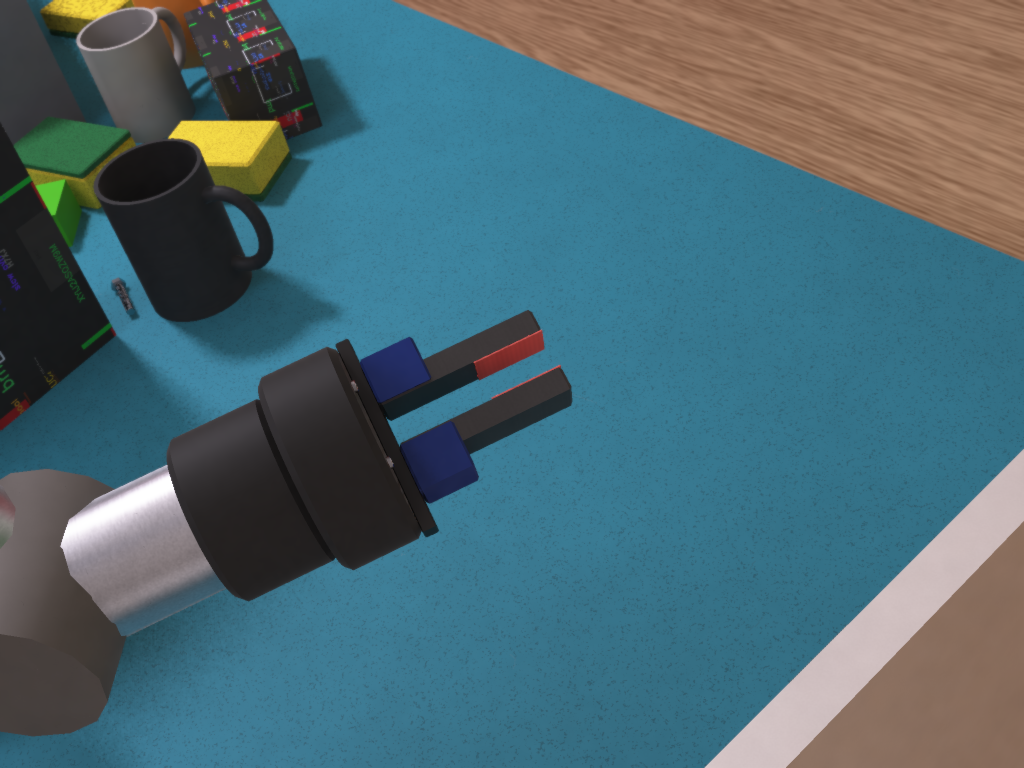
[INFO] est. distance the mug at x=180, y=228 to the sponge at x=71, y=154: 22.7 centimeters
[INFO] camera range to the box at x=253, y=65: 96.3 centimeters
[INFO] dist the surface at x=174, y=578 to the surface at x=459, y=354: 13.8 centimeters
